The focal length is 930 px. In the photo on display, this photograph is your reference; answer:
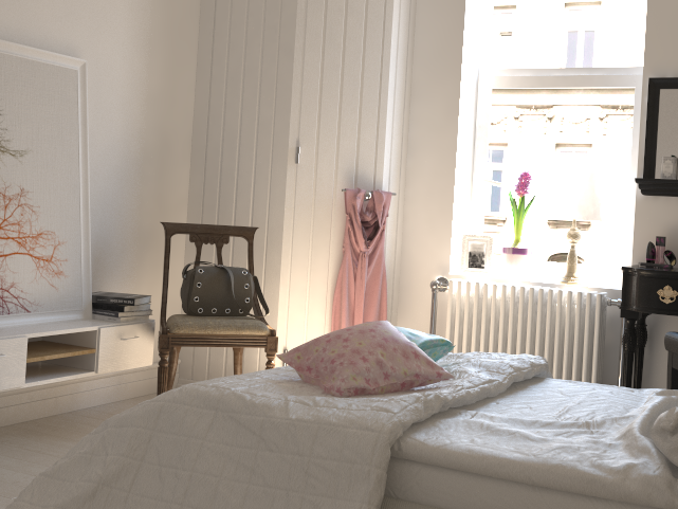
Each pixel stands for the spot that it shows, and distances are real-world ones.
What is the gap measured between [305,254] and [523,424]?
253cm

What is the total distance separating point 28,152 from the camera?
154 inches

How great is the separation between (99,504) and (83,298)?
6.34 ft

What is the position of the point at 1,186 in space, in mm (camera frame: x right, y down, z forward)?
(-1361, -275, 3793)

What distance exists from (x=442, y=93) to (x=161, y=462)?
3.12 metres

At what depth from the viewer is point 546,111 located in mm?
4982

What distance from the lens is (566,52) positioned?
496 cm

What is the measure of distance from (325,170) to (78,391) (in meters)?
1.59

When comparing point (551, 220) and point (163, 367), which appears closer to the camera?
point (163, 367)

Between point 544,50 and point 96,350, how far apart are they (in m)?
2.81

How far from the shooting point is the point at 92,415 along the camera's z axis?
14.2 feet

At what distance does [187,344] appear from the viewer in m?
4.09

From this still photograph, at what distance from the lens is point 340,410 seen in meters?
2.27

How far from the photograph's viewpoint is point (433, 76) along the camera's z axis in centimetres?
502

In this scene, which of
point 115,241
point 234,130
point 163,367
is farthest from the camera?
point 234,130

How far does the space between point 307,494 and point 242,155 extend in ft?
9.55

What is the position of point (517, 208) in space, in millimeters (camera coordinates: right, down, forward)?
(938, -239, 4866)

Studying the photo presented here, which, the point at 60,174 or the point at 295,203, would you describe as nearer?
the point at 60,174

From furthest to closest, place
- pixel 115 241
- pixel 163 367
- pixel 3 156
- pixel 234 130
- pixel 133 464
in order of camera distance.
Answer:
pixel 234 130
pixel 115 241
pixel 163 367
pixel 3 156
pixel 133 464

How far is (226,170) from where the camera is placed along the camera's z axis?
4.89 m

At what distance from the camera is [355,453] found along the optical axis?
2.13 metres

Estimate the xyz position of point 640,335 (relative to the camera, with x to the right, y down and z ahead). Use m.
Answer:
(1.44, 0.39, 4.44)

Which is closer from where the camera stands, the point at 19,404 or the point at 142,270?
the point at 19,404
